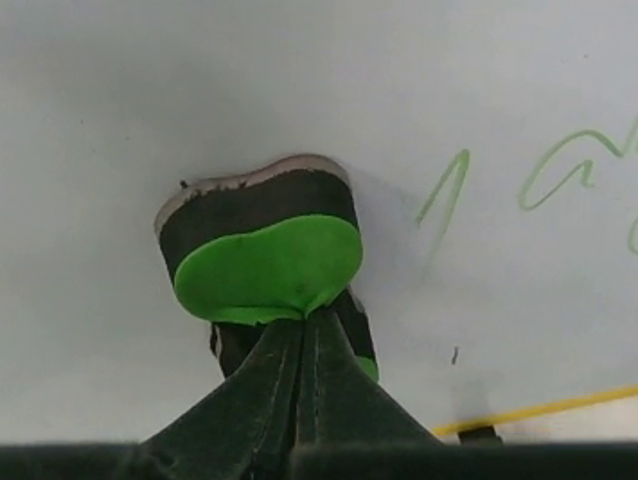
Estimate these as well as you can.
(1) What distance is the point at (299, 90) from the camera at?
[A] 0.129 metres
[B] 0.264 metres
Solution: A
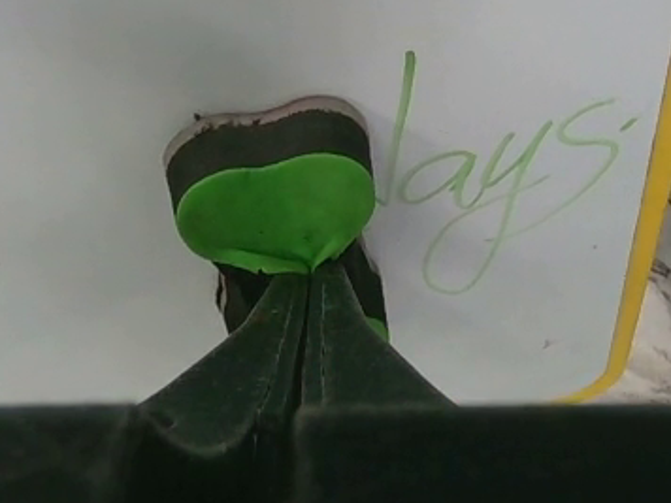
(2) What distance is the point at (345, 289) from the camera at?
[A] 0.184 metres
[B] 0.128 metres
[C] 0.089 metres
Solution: B
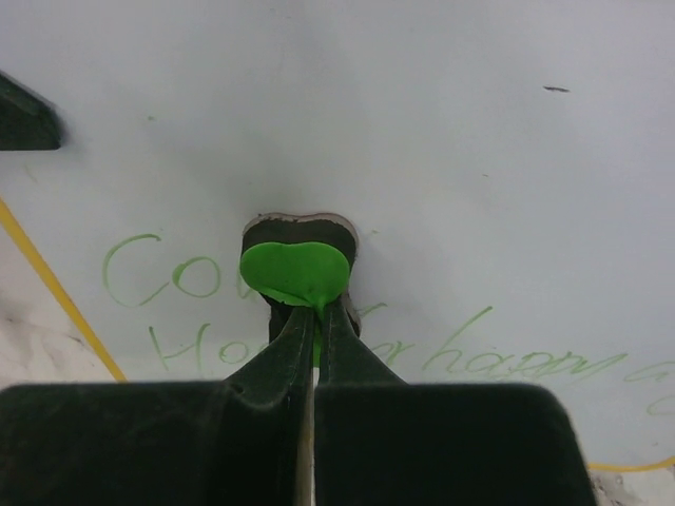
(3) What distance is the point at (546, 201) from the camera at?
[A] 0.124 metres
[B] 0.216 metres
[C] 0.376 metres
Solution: A
